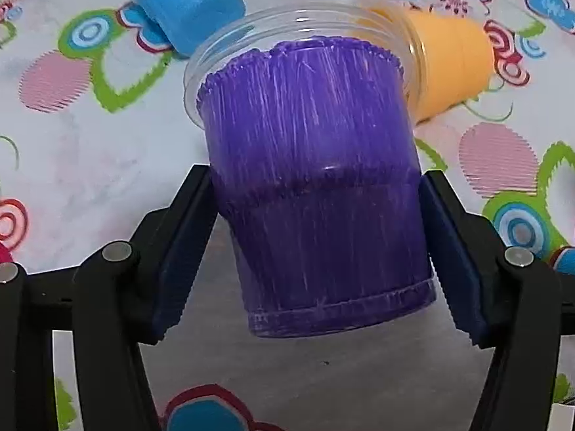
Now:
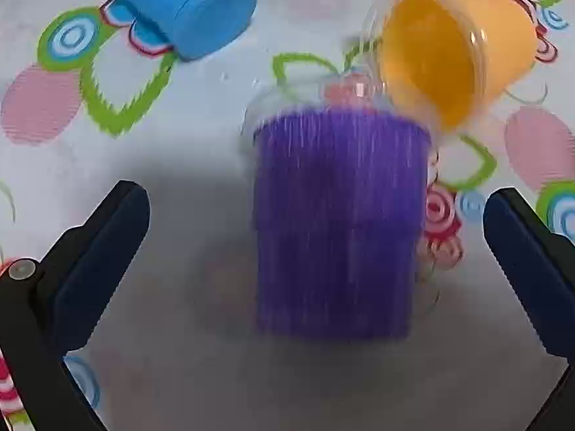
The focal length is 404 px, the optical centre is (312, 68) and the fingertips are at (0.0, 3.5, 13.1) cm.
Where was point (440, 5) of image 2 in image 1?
[388, 15]
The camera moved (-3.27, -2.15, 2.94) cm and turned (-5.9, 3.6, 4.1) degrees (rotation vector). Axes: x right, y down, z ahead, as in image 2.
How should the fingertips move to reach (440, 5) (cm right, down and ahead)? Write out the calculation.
In image 1: (388, 15)
Lens distortion: small
Without the rotation = (388, 15) rotated by (5.9, -3.6, -4.1) degrees = (358, -32)
Parallax in x = 358 − 440 = -82 px
Pixels from centre = 358 − 312 = 46 px
Depth = (focal length × move right − pixels from centre × move ahead) / parallax = (404 × (-3.27) − 46 × 2.94) / (-82) = (-1321.08 − 135.24) / (-82) = -1456.32 / (-82) = 17.8 cm
Right of the camera ≈ 5.8 cm
Down from the camera ≈ -2.9 cm
Offset = (right, down, depth) − fingertips = (5.8, -2.9, 17.8) − (0.0, 3.5, 13.1) = (5.8, -6.4, 4.7) cm
Between the fingers? no
